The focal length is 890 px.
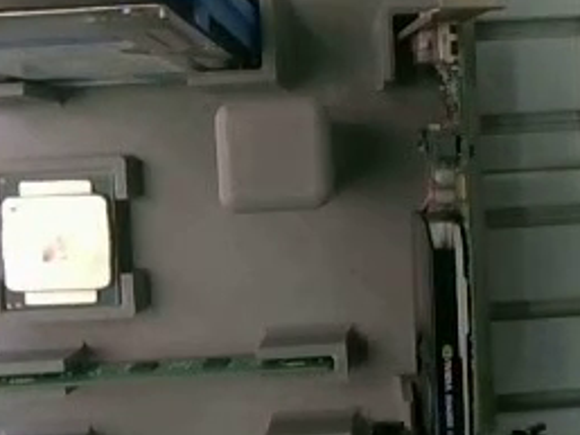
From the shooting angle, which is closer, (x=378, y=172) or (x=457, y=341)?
(x=457, y=341)

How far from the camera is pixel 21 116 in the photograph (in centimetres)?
38.1

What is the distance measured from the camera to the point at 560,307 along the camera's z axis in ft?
1.214

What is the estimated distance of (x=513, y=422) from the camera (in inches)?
14.81

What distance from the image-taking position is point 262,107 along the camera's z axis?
232 mm

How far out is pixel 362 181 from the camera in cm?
37.1

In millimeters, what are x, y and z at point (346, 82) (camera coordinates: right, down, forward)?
(24, -56, 368)

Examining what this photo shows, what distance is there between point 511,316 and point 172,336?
0.142 m

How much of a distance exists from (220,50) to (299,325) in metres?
0.131

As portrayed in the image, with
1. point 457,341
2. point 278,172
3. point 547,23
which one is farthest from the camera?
point 547,23

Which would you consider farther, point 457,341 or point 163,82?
point 163,82

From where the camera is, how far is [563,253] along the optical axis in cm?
36.8

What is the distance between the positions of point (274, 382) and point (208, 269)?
0.054 meters

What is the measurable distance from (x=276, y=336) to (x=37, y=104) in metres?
0.136

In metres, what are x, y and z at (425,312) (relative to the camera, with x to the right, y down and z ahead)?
(0.048, 0.033, 0.311)

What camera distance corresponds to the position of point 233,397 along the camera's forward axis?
37.8cm

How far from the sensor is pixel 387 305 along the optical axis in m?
0.373

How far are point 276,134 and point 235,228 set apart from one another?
0.149m

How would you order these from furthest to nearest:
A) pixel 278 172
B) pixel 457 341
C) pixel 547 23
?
pixel 547 23 → pixel 457 341 → pixel 278 172

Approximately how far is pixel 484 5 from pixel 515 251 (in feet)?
0.503

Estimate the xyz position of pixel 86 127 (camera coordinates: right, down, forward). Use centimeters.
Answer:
(-8.2, -3.7, 37.8)

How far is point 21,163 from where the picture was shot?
37.3cm
